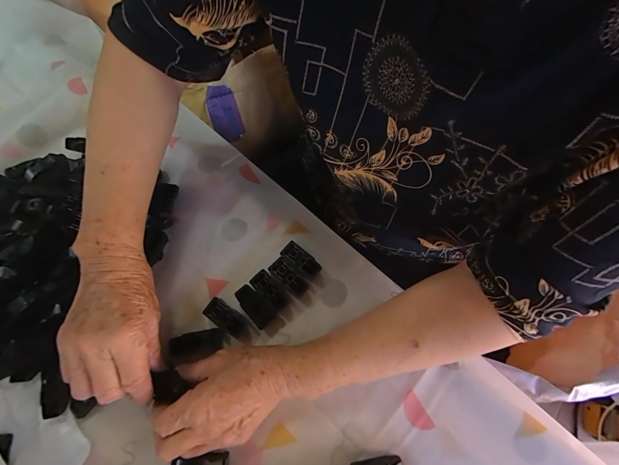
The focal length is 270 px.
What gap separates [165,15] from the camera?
0.750 ft

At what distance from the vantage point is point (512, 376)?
0.35m

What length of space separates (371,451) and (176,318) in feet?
0.81

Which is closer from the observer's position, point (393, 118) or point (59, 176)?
point (393, 118)

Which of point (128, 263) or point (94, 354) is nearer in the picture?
point (94, 354)

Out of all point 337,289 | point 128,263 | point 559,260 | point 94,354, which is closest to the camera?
point 559,260

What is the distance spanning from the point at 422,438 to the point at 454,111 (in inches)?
11.98

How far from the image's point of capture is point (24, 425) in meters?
0.28

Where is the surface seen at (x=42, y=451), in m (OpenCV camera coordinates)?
(-0.261, 0.214, 0.264)

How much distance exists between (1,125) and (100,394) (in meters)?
0.41

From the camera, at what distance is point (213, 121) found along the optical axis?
0.45 metres

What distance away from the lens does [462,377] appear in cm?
28.8

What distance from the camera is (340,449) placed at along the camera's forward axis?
26.9cm

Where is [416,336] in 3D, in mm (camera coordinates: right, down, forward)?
(94, 91, 238)

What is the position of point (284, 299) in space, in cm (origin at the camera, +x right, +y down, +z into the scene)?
(-2.8, 7.6, 30.4)

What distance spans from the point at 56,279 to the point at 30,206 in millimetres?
92

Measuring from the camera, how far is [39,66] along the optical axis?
0.41 metres

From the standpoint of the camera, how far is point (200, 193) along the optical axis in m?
0.36

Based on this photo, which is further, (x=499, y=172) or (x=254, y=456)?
(x=254, y=456)

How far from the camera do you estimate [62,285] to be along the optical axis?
0.29 meters

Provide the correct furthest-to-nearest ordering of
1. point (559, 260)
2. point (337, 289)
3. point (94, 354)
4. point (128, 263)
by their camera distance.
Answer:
point (337, 289)
point (128, 263)
point (94, 354)
point (559, 260)

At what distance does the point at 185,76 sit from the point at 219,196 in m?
0.14

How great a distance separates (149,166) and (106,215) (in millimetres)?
64
